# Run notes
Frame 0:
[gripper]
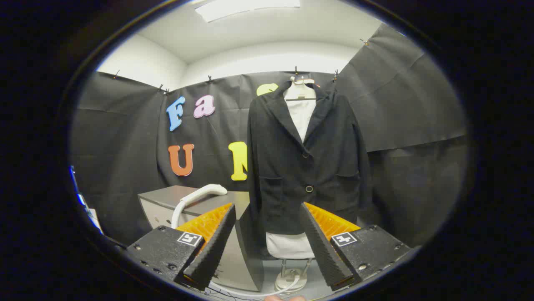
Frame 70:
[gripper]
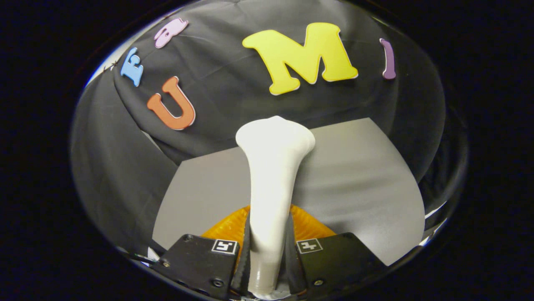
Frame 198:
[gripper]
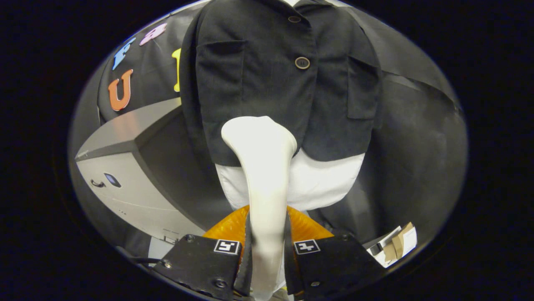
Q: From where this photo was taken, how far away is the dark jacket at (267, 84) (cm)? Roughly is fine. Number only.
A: 17
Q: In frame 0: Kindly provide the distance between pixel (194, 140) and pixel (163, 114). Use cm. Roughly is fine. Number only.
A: 53
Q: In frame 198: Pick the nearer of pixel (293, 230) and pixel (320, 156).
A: pixel (293, 230)
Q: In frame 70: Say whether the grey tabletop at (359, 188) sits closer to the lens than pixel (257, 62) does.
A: Yes
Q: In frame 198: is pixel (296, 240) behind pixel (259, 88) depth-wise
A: No
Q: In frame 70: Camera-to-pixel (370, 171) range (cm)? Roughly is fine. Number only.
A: 16
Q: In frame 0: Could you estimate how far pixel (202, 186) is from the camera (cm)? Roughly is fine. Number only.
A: 89
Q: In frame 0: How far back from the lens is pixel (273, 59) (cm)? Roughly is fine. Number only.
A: 117
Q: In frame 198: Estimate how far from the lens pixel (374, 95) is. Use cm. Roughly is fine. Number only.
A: 19
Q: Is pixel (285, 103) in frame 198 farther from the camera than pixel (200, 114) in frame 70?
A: No
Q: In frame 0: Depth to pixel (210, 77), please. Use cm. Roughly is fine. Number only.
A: 97
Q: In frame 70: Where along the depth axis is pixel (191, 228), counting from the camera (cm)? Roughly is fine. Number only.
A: 17
